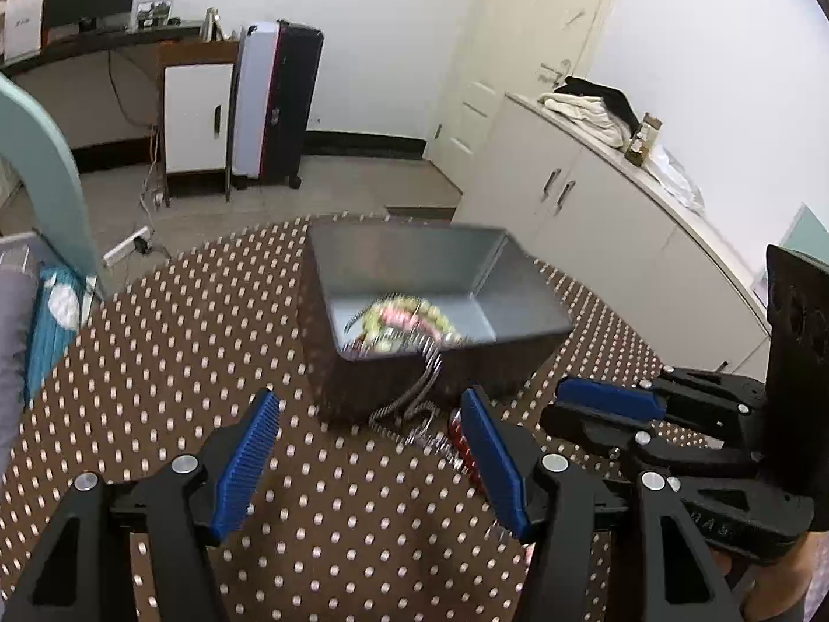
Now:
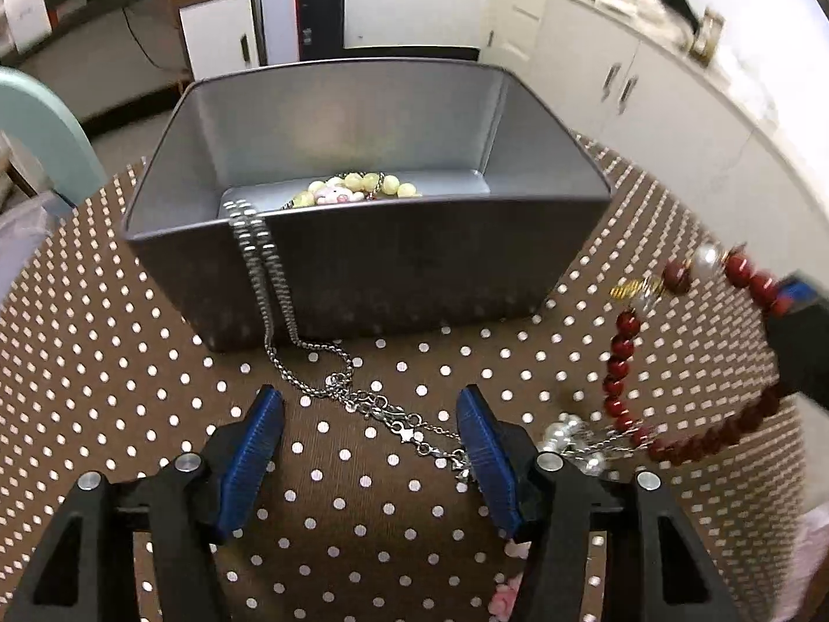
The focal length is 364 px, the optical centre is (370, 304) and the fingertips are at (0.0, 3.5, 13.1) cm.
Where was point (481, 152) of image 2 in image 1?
[476, 282]
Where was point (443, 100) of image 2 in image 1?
[457, 252]
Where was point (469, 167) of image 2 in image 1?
[467, 291]
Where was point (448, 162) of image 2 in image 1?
[454, 288]
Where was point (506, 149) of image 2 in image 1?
[498, 287]
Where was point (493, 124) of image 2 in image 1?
[488, 267]
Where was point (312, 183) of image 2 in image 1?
[373, 303]
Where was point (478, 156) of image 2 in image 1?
[474, 284]
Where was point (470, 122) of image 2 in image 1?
[473, 265]
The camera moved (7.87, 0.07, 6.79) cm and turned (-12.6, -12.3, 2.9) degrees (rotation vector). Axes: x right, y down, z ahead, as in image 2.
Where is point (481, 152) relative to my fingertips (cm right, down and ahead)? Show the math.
In image 1: (476, 282)
Lens distortion: significant, but it mostly cancels in the depth
Without the rotation = (476, 282) rotated by (12.6, 12.3, -2.9) degrees = (571, 184)
Disparity in x = 571 − 481 = 90 px
Pixels from centre = 571 − 370 = 201 px
Depth = (focal length × move right − pixels from centre × move ahead) / disparity = (364 × 7.87 − 201 × 6.79) / 90 = (2864.68 − 1364.79) / 90 = 1499.89 / 90 = 16.7 cm
Right of the camera ≈ 5.6 cm
Down from the camera ≈ -7.7 cm
Offset = (right, down, depth) − fingertips = (5.6, -7.7, 16.7) − (0.0, 3.5, 13.1) = (5.6, -11.2, 3.6) cm
Between the fingers? no
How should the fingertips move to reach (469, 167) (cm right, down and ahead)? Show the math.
In image 1: (467, 291)
Lens distortion: small
Without the rotation = (467, 291) rotated by (12.6, 12.3, -2.9) degrees = (560, 196)
Disparity in x = 560 − 469 = 91 px
Pixels from centre = 560 − 370 = 190 px
Depth = (focal length × move right − pixels from centre × move ahead) / disparity = (364 × 7.87 − 190 × 6.79) / 91 = (2864.68 − 1290.1) / 91 = 1574.58 / 91 = 17.3 cm
Right of the camera ≈ 5.1 cm
Down from the camera ≈ -7.0 cm
Offset = (right, down, depth) − fingertips = (5.1, -7.0, 17.3) − (0.0, 3.5, 13.1) = (5.1, -10.5, 4.2) cm
Between the fingers? no
